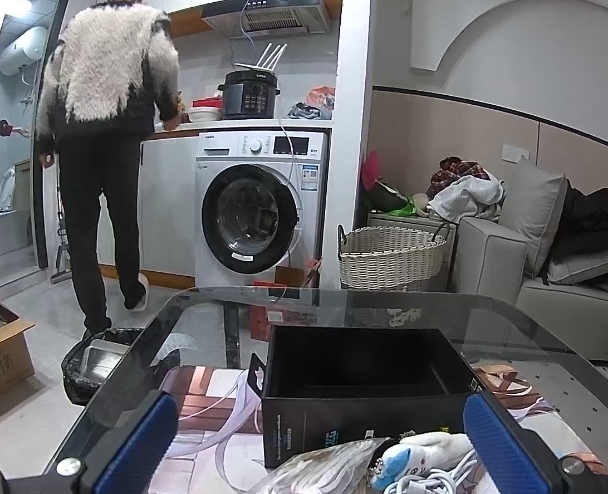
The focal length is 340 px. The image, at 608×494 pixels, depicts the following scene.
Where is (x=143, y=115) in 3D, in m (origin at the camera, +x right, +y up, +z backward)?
(-0.556, 0.473, -1.037)

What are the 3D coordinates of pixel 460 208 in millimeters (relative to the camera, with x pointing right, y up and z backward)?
(734, 201, -1494)

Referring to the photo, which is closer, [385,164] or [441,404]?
[441,404]

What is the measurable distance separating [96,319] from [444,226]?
151.6 centimetres

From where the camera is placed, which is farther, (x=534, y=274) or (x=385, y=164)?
(x=385, y=164)

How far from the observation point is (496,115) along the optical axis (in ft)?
5.337

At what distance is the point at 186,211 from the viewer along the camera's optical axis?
1653mm

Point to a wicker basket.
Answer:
(391, 257)

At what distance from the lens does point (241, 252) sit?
4.814ft

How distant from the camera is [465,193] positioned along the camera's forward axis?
146.2cm

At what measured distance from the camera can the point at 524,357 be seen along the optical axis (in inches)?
16.95

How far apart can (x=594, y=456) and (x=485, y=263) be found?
3.304 ft

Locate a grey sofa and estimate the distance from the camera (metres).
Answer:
(547,279), 1.131 metres

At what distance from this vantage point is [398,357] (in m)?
0.323

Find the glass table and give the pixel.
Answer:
[436,307]

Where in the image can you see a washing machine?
(258, 213)

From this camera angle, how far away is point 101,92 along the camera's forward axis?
91.5cm

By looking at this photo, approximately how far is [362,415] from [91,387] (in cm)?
52.9

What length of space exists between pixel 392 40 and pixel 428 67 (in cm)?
26.2

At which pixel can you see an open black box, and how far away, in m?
(363, 385), 0.323 m

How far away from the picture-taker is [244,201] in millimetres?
1497

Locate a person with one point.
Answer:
(107, 146)

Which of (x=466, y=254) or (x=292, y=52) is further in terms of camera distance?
(x=292, y=52)
